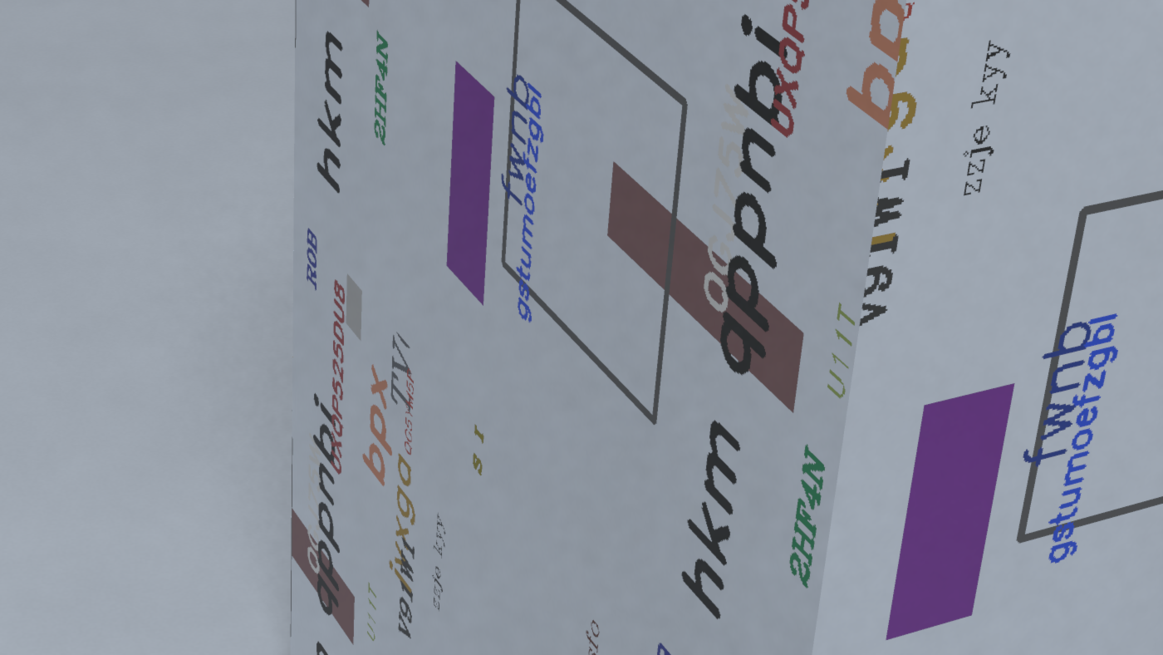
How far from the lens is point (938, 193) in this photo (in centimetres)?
25.1

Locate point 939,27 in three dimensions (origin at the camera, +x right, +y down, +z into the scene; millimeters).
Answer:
(35, -29, 240)

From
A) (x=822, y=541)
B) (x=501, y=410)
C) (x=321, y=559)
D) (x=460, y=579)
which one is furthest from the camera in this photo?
(x=321, y=559)

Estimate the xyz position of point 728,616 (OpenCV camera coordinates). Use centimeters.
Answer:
(1.8, 3.4, 29.3)

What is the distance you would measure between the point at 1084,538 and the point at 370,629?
0.15 meters

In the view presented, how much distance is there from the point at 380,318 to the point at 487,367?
3.8cm

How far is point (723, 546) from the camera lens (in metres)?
0.29

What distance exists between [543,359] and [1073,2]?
103 mm

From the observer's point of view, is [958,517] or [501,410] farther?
[501,410]

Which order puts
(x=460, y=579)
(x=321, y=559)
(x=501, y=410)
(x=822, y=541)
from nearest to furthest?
(x=822, y=541), (x=501, y=410), (x=460, y=579), (x=321, y=559)

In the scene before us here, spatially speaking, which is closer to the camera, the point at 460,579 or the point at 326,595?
the point at 460,579

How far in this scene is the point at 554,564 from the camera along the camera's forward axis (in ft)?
1.10

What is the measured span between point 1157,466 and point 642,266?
6.5 centimetres

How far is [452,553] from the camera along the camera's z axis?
1.210 feet

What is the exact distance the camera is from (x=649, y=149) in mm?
289

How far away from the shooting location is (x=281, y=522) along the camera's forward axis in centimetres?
50.0

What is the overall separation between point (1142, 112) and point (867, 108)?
0.03 meters

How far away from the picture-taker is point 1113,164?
0.856 ft

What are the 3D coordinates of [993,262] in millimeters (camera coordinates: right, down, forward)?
(44, -7, 260)

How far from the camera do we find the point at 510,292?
1.089ft

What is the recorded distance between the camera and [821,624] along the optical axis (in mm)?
275

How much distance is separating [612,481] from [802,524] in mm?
46
